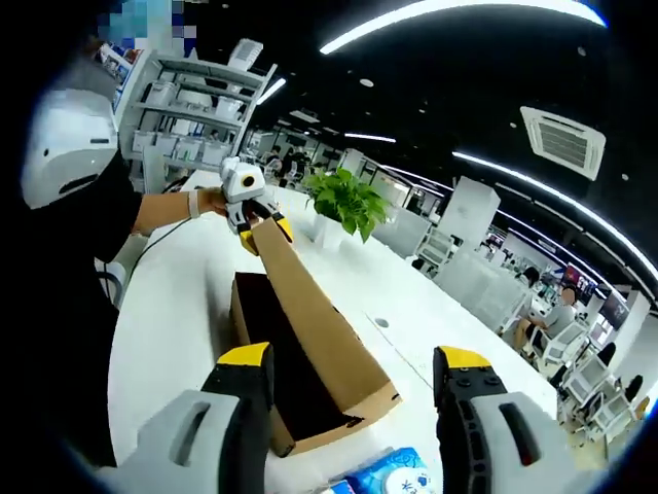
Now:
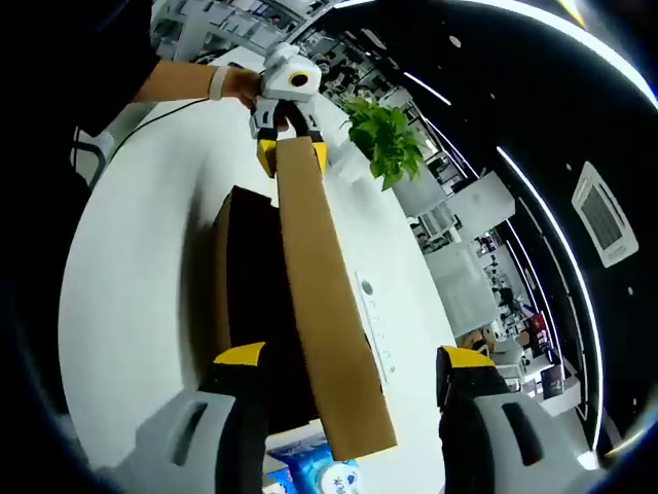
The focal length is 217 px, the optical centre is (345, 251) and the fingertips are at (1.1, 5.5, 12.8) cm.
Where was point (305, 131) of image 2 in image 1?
[269, 215]
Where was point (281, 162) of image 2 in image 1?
[258, 242]
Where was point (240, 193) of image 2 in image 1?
[242, 277]
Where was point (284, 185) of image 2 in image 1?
[266, 257]
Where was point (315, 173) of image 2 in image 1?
[284, 241]
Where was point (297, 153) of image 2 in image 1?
[267, 232]
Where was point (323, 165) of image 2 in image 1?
[294, 236]
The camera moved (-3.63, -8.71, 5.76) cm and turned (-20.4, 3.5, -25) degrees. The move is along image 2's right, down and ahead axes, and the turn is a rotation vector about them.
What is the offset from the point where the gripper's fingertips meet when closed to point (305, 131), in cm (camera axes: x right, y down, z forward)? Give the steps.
Match in image 1: (269, 215)
Lens distortion: too large to triangulate
Depth ≈ 26.4 cm
Right of the camera ≈ -5.5 cm
Down from the camera ≈ -16.6 cm
Offset = (right, down, depth) - fingertips = (-5.5, -16.6, 26.4) - (1.1, 5.5, 12.8) = (-6.6, -22.1, 13.6) cm
Would the fingertips close on that exact spot? no
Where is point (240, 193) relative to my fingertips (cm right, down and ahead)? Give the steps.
Match in image 1: (242, 277)
Lens distortion: significant, but it mostly cancels in the depth
Corrected for the turn = (242, 277) rotated by (20.4, -3.5, 25) degrees = (235, 146)
Disparity in y = 146 - 193 = -47 px
Pixels from centre = 146 - 251 = -105 px
Depth = (focal length * move down - pixels from centre * move ahead) / disparity = (217 * (-8.71) - (-105) * 5.76) / (-47) = (-1890.07 - (-604.8)) / (-47) = -1285.27 / (-47) = 27.3 cm
Right of the camera ≈ -14.9 cm
Down from the camera ≈ -8.1 cm
Offset = (right, down, depth) - fingertips = (-14.9, -8.1, 27.3) - (1.1, 5.5, 12.8) = (-16.0, -13.6, 14.5) cm
Would the fingertips close on that exact spot? no
